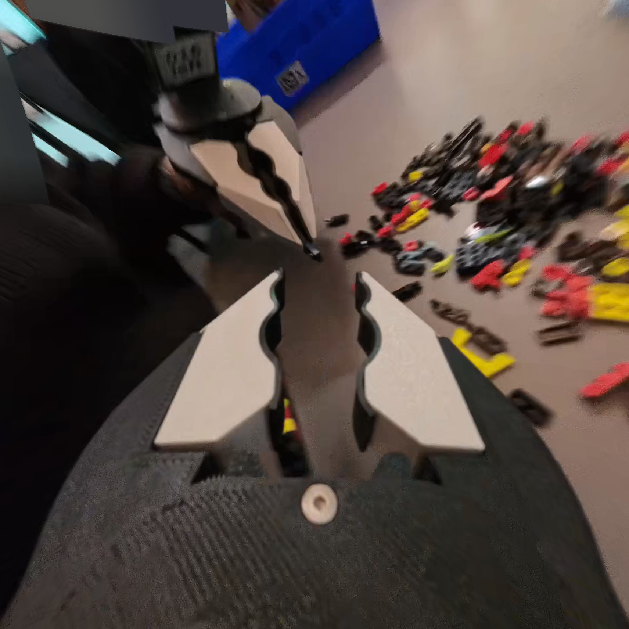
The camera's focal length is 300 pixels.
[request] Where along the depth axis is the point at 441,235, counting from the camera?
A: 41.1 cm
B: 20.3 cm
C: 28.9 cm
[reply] B
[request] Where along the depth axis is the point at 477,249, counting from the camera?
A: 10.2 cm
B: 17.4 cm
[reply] B
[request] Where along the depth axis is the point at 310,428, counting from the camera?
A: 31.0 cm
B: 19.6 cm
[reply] B
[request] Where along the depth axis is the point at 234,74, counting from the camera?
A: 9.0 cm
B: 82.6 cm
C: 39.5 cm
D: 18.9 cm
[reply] C
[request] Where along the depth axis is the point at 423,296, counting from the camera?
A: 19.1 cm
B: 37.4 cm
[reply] A
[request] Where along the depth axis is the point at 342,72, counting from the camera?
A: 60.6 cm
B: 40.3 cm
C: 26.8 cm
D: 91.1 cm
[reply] B
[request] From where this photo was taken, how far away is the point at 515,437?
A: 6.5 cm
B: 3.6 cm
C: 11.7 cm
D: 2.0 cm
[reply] A
